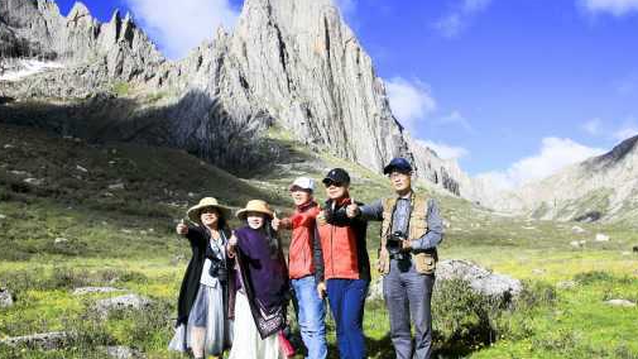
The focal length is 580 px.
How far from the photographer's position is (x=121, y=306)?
17.0m

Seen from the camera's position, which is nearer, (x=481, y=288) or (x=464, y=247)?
(x=481, y=288)

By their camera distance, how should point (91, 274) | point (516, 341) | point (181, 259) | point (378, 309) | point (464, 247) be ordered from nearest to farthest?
1. point (516, 341)
2. point (378, 309)
3. point (91, 274)
4. point (181, 259)
5. point (464, 247)

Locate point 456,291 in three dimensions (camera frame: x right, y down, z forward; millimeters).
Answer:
(3510, 2851, 14715)

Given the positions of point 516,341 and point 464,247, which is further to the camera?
point 464,247

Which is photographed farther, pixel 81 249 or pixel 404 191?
pixel 81 249

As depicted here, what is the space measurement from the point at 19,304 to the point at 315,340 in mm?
13129

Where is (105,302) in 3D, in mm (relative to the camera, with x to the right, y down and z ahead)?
(-6334, 3659, 17331)

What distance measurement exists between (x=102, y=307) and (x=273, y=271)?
8514 millimetres

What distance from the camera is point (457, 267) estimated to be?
1850 centimetres

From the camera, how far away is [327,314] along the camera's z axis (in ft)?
56.2

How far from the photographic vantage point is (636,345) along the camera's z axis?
38.0 feet

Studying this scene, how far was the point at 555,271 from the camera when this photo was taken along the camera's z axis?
35.2 meters

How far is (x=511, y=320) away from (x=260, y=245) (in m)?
7.13

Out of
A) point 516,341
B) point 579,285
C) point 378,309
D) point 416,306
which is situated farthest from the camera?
point 579,285

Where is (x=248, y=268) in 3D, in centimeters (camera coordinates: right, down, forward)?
(-130, 164, 1069)

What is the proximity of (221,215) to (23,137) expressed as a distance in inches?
2916

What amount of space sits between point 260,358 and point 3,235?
127 ft

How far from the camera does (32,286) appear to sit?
23644 mm

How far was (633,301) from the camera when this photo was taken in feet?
56.7

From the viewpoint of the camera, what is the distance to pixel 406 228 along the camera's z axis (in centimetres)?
951

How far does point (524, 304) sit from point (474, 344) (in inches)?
167

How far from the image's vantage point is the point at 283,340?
10.7 m
